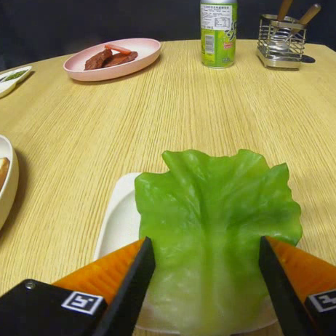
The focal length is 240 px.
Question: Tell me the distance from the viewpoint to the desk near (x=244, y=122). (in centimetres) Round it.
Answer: around 26 cm

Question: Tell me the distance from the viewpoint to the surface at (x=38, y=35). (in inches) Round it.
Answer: around 25 in

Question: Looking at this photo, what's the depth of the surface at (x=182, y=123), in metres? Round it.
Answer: around 0.28 m

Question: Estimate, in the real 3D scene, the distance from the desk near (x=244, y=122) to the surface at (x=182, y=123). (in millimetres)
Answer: around 74 mm

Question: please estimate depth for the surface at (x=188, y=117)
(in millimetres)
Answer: around 286 mm

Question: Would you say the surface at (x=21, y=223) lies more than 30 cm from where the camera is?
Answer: no

